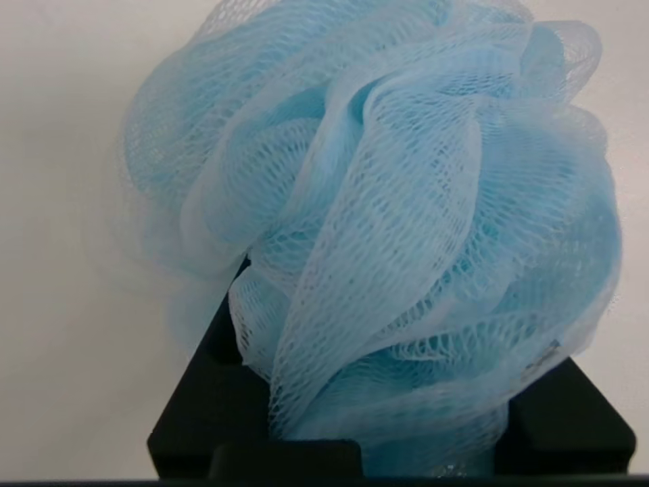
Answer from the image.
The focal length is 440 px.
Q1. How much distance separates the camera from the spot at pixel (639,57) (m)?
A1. 0.158 m, roughly.

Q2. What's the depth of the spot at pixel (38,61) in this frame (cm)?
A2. Looks like 17.5 cm.

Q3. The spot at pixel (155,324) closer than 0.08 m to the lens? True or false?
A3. False.

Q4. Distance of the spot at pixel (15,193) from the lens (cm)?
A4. I'd estimate 18.5 cm.

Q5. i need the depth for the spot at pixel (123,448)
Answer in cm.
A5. Depth: 20.0 cm.

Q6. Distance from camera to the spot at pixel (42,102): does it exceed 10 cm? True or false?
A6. True.

